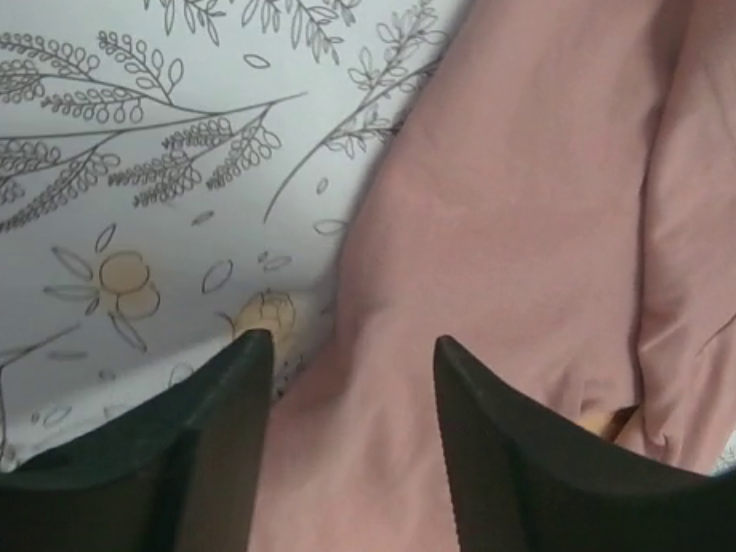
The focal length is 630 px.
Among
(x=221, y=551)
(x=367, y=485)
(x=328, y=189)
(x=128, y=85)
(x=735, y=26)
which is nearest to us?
(x=221, y=551)

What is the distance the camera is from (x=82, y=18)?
0.113 m

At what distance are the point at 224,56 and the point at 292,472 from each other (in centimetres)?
12.0

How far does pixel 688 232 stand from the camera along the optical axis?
22.1cm

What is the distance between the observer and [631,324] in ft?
0.798

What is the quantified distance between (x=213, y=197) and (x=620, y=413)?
199 millimetres

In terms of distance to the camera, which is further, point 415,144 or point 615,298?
point 615,298

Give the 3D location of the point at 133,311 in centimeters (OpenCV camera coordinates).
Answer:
(-5.3, 0.8, 14.1)

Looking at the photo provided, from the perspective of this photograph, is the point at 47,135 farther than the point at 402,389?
No

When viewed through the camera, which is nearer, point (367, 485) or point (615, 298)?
point (367, 485)

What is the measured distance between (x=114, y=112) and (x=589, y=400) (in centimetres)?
20.4

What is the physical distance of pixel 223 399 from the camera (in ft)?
0.332

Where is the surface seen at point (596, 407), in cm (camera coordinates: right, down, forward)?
(9.0, 5.2, 25.0)

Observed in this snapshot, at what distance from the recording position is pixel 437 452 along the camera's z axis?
211mm

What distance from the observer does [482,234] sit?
186mm

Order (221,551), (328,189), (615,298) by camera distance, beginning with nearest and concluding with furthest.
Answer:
(221,551) < (328,189) < (615,298)

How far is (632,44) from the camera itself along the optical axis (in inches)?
7.25

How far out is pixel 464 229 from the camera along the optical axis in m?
0.181

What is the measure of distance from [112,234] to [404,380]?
0.099m

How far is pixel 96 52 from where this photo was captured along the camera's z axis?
11.6 centimetres

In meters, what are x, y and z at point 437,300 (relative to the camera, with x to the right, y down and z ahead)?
(0.021, 0.007, 0.187)

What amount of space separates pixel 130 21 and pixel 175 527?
92mm

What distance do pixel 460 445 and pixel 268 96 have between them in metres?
0.083
